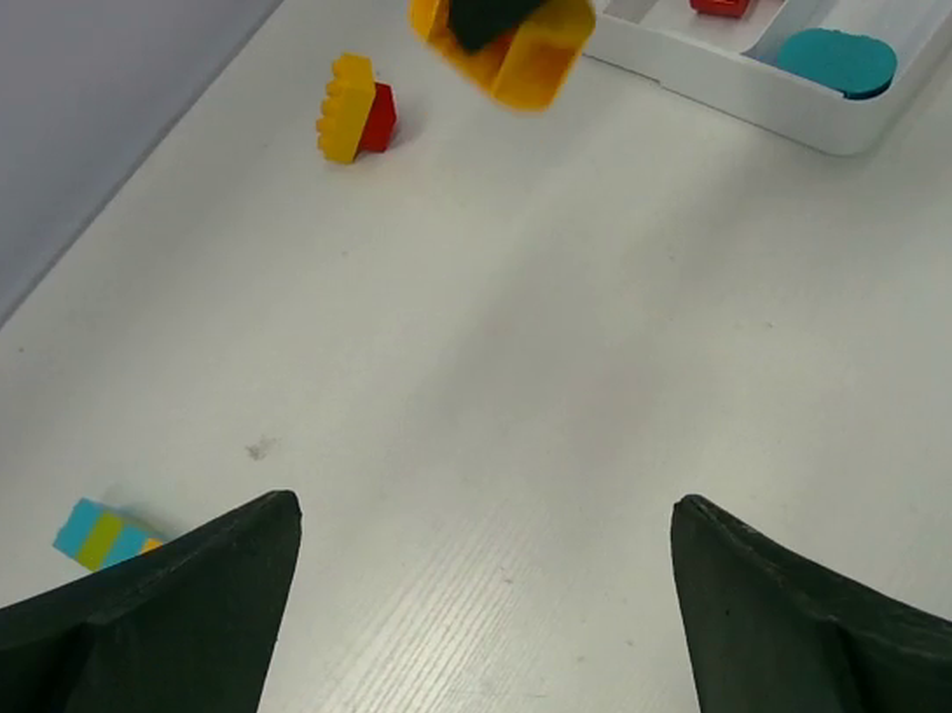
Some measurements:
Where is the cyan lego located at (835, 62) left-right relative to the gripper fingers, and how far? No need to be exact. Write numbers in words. Right by one hundred eighty-five millimetres.
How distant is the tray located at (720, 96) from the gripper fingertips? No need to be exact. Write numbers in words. Three hundred sixty-two millimetres.
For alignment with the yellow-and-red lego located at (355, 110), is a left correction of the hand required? Yes.
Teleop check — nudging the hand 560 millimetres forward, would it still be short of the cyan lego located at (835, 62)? No.
